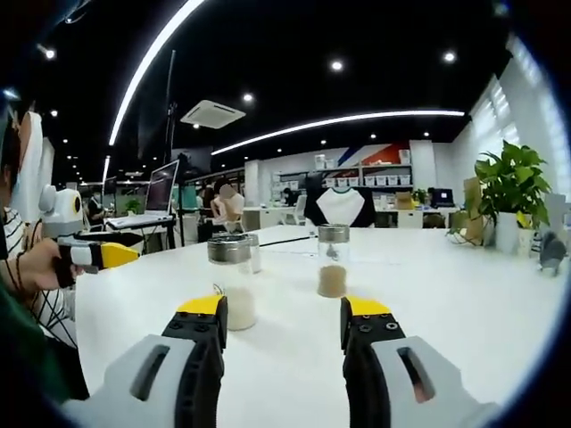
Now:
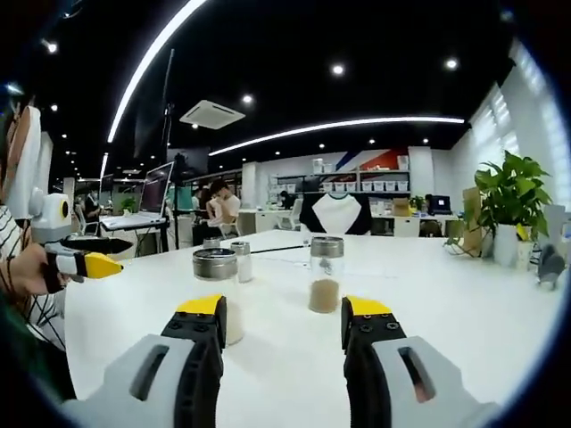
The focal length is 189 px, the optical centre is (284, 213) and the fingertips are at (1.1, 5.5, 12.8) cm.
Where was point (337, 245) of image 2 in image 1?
[343, 230]
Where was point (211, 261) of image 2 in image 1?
[225, 245]
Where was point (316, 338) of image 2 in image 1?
[325, 322]
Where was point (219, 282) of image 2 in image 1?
[234, 265]
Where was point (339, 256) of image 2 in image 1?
[345, 242]
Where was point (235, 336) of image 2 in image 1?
[247, 322]
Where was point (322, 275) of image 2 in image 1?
[329, 262]
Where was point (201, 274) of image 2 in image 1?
[215, 258]
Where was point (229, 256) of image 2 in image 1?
[242, 241]
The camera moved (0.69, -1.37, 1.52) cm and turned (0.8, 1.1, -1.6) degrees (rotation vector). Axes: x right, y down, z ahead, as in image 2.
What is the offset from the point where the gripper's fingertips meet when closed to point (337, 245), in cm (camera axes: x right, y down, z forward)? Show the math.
Same point in image 1: (343, 230)
Lens distortion: small
Corrected for the turn = (343, 230) rotated by (-0.8, -1.1, 1.6) degrees = (339, 234)
Shift in y = 234 - 245 = -11 px
Pixels from centre = 234 - 213 = 21 px
Depth = (focal length * move down - pixels from centre * move ahead) / shift = (189 * (-1.37) - 21 * 1.52) / (-11) = (-258.93 - 31.92) / (-11) = -290.85 / (-11) = 26.4 cm
Right of the camera ~ 7.8 cm
Down from the camera ~ 4.7 cm
Offset = (right, down, depth) - fingertips = (7.8, 4.7, 26.4) - (1.1, 5.5, 12.8) = (6.7, -0.8, 13.6) cm
Between the fingers? no
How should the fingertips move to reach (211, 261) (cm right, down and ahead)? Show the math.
Same point in image 1: (225, 245)
Lens distortion: too large to triangulate
Estimated depth ~ 18.1 cm
Right of the camera ~ -7.6 cm
Down from the camera ~ 5.0 cm
Offset = (right, down, depth) - fingertips = (-7.6, 5.0, 18.1) - (1.1, 5.5, 12.8) = (-8.7, -0.5, 5.3) cm
Between the fingers? no
